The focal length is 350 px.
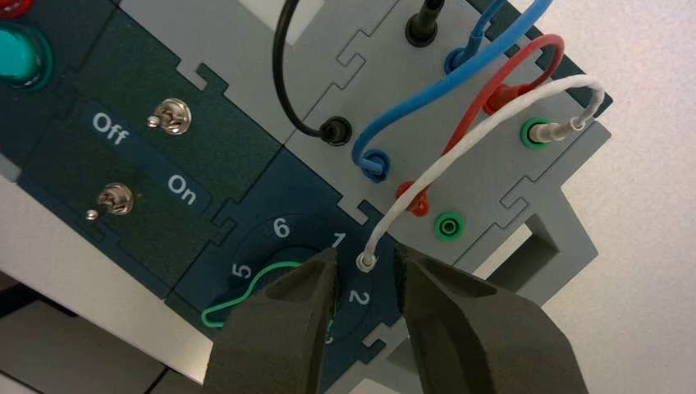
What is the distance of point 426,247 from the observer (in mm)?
170

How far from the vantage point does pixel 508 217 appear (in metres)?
0.164

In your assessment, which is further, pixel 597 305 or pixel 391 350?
pixel 597 305

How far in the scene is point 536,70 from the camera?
150mm

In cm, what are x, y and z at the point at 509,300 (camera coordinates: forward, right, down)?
(8.7, 4.1, 2.5)

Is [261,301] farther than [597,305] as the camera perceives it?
No

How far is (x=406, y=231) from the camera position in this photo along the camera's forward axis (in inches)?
6.64

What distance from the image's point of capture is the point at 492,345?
71 mm

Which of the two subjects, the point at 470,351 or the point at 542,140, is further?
the point at 542,140

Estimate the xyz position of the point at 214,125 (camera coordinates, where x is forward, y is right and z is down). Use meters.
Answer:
(0.167, -0.061, -0.035)

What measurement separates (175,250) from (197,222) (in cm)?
2.1

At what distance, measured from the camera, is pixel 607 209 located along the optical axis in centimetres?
24.3

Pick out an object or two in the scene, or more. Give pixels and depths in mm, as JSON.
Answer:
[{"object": "green-ringed socket", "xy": [534, 134], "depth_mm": 150}]

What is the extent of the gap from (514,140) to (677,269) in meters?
0.200

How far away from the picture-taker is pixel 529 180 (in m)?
0.160

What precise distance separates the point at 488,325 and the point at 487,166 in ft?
0.330

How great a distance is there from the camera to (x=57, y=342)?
0.487 meters

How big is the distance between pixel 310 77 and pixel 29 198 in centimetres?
27.5
